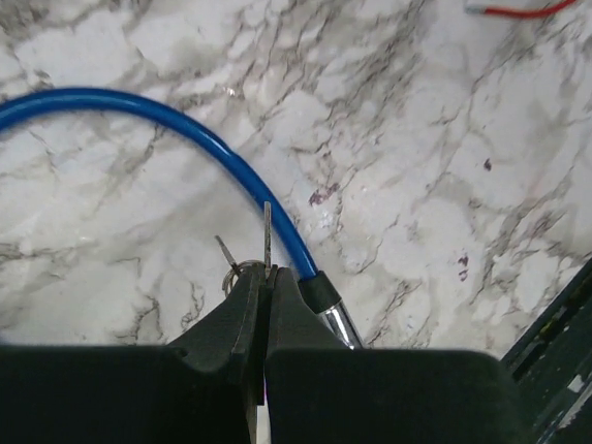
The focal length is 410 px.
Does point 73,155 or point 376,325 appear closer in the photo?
point 73,155

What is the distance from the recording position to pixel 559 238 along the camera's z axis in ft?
1.173

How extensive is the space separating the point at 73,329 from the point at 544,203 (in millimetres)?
371

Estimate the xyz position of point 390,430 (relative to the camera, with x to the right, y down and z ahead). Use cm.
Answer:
(0.7, 1.6, 3.0)

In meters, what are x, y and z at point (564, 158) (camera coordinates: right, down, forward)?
(0.235, -0.056, 0.356)

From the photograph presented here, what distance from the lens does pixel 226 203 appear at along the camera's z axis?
0.835 feet

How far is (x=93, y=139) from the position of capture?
0.745 ft

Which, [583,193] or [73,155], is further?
[583,193]

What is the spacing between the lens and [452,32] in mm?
310

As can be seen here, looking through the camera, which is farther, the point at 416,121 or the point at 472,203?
the point at 472,203

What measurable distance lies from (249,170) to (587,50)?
33.1 cm

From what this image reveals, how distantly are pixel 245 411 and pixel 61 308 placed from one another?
0.192m

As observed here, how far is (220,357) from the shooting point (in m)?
0.068

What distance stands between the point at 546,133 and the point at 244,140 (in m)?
0.264

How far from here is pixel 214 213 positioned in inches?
9.93

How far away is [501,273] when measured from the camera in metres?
0.336

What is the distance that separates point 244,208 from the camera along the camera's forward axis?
0.259 metres

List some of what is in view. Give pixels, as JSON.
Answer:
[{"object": "red wire", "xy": [532, 13]}, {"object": "cable", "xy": [161, 113]}, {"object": "small silver key", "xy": [267, 231]}, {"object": "key ring", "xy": [230, 274]}]
